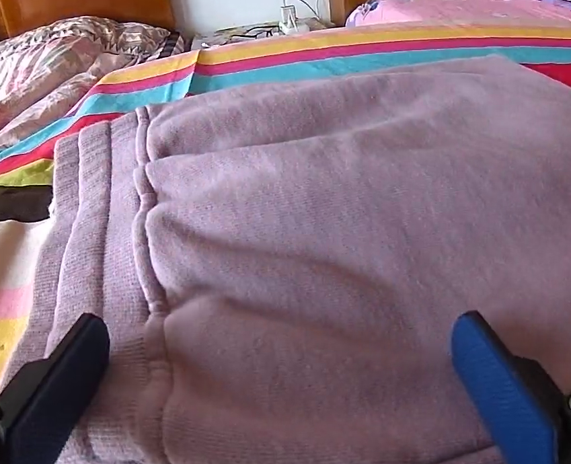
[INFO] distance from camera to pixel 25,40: 110.0 cm
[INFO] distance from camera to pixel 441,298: 12.0 cm
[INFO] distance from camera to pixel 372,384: 9.8 cm
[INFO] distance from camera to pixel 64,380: 8.2 cm
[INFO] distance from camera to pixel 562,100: 19.7 cm
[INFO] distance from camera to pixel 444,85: 21.4 cm
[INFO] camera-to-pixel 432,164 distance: 15.3 cm
